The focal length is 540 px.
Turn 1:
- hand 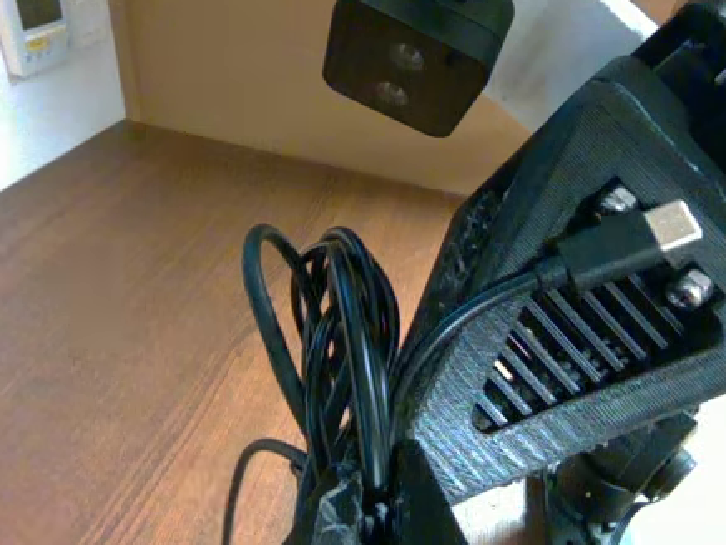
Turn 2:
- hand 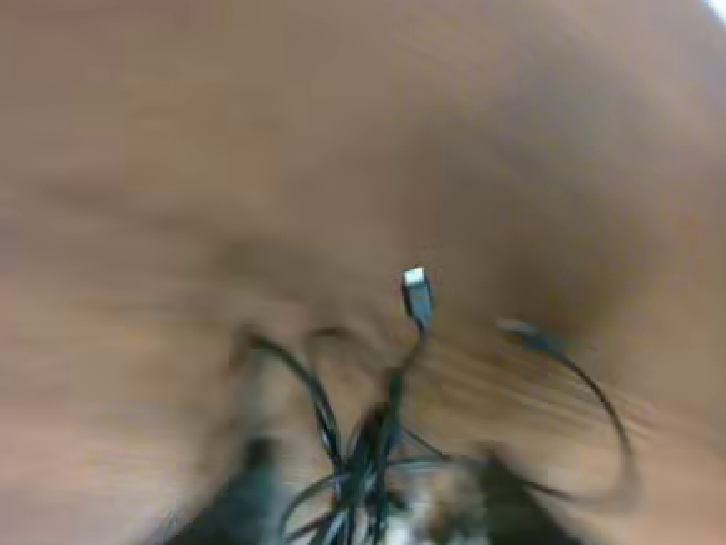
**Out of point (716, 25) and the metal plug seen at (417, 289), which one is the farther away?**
Point (716, 25) is the more distant one.

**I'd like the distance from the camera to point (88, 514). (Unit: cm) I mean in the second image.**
Somewhere near 23.0 centimeters.

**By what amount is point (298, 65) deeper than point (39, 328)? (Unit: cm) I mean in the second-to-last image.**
My estimate is 29.9 centimeters.

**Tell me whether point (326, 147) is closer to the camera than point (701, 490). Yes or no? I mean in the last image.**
yes

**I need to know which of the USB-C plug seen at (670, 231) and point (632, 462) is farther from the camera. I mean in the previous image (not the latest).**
The farther one is point (632, 462).

